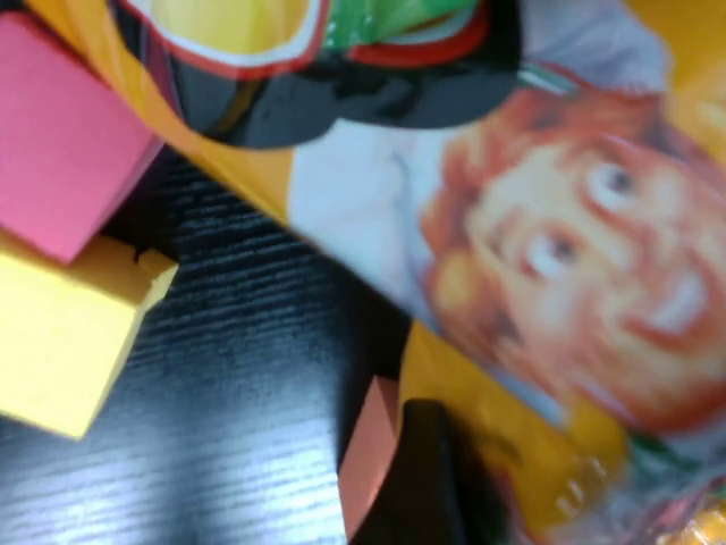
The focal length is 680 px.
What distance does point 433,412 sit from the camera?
104 mm

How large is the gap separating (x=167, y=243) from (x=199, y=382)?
40mm

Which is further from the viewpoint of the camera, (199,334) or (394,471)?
(199,334)

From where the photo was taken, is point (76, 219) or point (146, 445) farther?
point (146, 445)

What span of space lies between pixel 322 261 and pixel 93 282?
62mm

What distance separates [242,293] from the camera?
18.7 cm

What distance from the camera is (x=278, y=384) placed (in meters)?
0.194

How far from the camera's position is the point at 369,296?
19.0cm

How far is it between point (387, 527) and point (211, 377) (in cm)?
12.5

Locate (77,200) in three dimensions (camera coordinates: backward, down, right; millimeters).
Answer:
(-141, -17, -57)

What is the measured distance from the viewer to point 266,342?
190 millimetres

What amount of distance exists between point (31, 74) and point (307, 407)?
0.110 metres

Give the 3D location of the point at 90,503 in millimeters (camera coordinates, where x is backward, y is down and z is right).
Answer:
(-197, 63, -76)

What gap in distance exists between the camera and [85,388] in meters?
0.148

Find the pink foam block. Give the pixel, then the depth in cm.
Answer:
(62,148), 13.8 cm

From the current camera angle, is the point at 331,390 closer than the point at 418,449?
No

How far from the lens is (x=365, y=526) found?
0.075 m

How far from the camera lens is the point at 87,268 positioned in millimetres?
147
